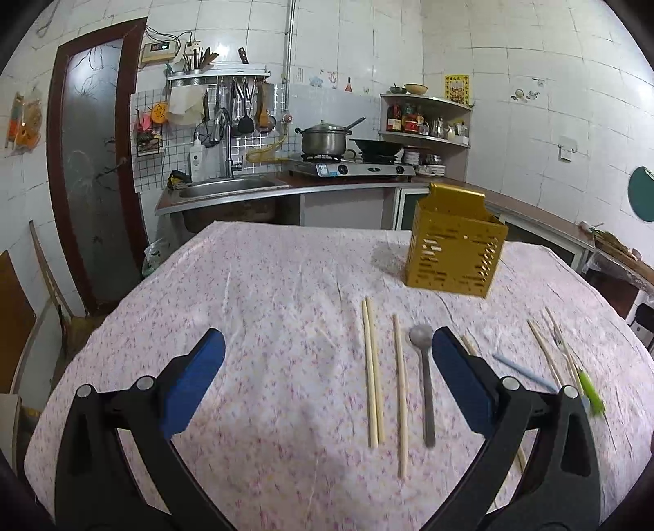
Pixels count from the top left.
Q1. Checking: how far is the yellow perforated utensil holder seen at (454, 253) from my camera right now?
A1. The camera is 365 mm from the yellow perforated utensil holder seen at (454, 253).

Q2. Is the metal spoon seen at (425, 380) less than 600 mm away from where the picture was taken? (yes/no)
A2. Yes

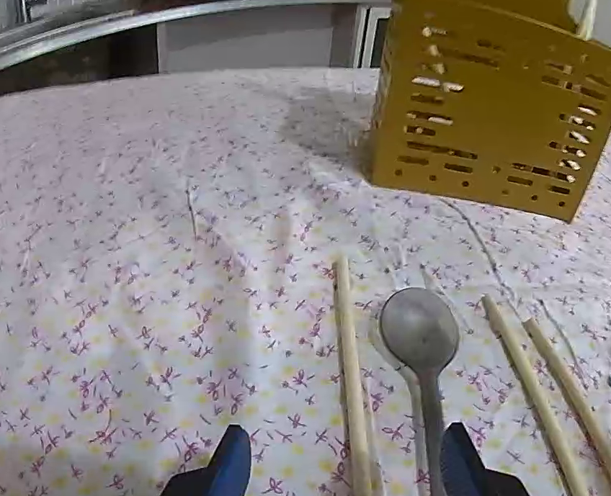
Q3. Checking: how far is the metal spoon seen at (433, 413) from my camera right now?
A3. The camera is 159 mm from the metal spoon seen at (433, 413).

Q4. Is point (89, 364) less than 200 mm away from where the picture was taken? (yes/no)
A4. Yes

